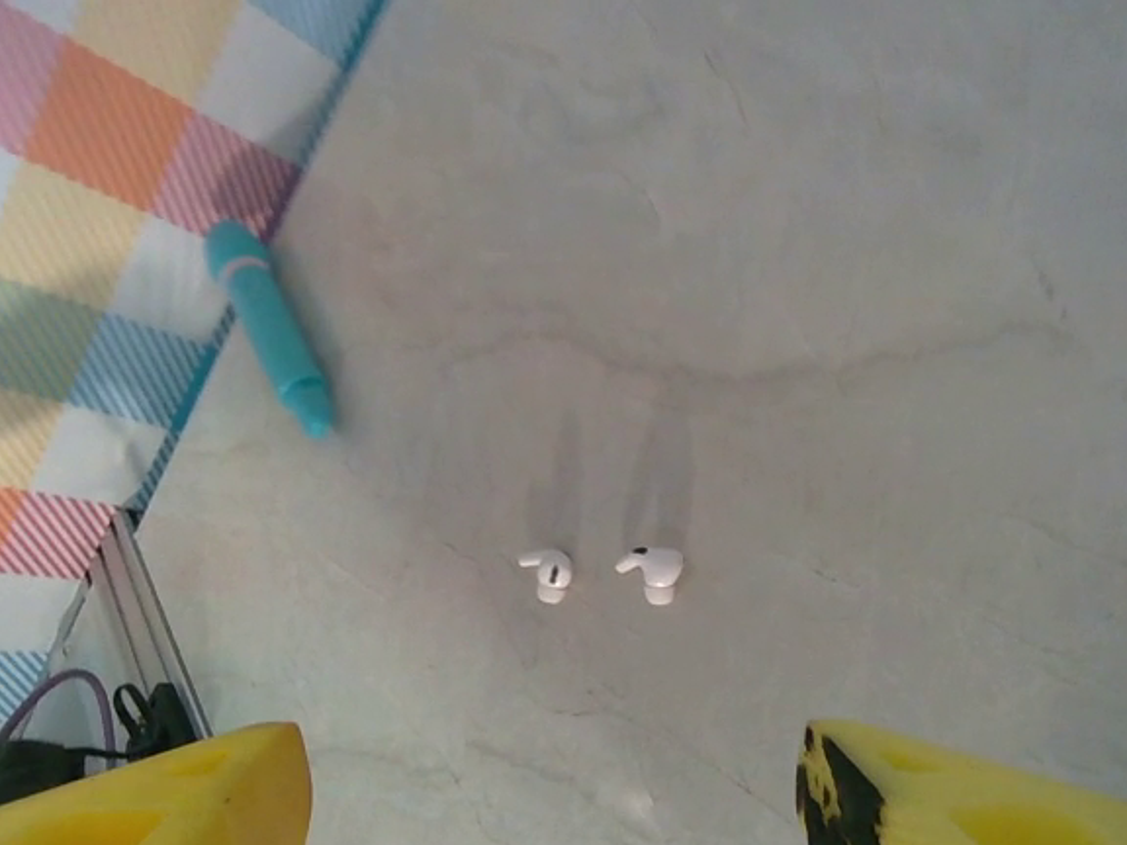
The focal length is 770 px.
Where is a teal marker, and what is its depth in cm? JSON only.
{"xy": [270, 323], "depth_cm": 52.1}
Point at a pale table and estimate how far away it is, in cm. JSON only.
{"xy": [861, 294], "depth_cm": 28.1}
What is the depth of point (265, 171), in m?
0.63
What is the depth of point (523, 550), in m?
0.36
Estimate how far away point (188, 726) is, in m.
0.54
